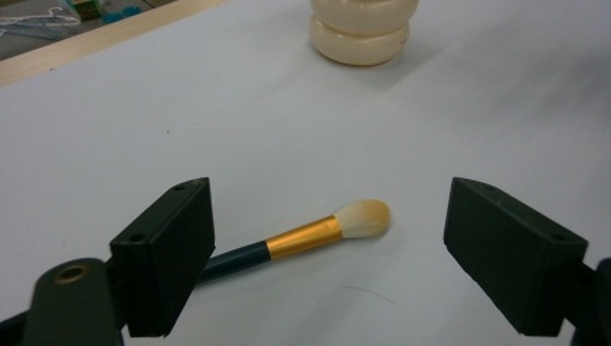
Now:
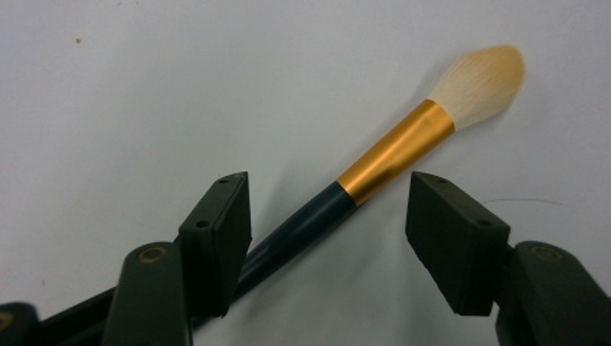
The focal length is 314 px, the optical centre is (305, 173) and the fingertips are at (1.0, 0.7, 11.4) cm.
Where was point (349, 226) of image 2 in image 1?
[262, 272]
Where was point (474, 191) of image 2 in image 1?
[347, 278]
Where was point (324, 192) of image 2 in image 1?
[254, 244]
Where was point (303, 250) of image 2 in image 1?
[223, 276]
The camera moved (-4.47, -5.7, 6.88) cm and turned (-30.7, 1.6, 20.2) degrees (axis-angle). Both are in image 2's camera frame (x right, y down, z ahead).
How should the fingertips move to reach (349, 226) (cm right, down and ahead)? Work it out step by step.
Same point in image 1: (262, 272)
Lens distortion: small
Without the rotation = (262, 272) rotated by (30.7, -1.6, -20.2) degrees = (261, 113)
Shift in y = 113 - 226 = -113 px
Pixels from centre = 113 - 173 = -60 px
Depth = (focal length * move down - pixels from centre * move ahead) / shift = (314 * (-5.7) - (-60) * 6.88) / (-113) = (-1789.8 - (-412.8)) / (-113) = -1377 / (-113) = 12.2 cm
Right of the camera = (x - centre x) * depth / focal length = (349 - 305) * 12.2 / 314 = 1.7 cm
Down from the camera = (y - centre y) * depth / focal length = (226 - 173) * 12.2 / 314 = 2.1 cm
Offset = (right, down, depth) - fingertips = (1.7, 2.1, 12.2) - (1.0, 0.7, 11.4) = (0.7, 1.4, 0.8) cm
Would closing now pinch that exact spot? maybe
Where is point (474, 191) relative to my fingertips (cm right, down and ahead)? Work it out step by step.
Same point in image 1: (347, 278)
Lens distortion: small
Without the rotation = (347, 278) rotated by (30.7, -1.6, -20.2) degrees = (341, 89)
Shift in x = 341 - 474 = -133 px
Pixels from centre = 341 - 305 = 36 px
Depth = (focal length * move right - pixels from centre * move ahead) / shift = (314 * (-4.47) - 36 * 6.88) / (-133) = (-1403.58 - 247.68) / (-133) = -1651.26 / (-133) = 12.4 cm
Right of the camera = (x - centre x) * depth / focal length = (474 - 305) * 12.4 / 314 = 6.7 cm
Down from the camera = (y - centre y) * depth / focal length = (191 - 173) * 12.4 / 314 = 0.7 cm
Offset = (right, down, depth) - fingertips = (6.7, 0.7, 12.4) - (1.0, 0.7, 11.4) = (5.7, 0.0, 1.0) cm
Would closing now pinch that exact spot? no
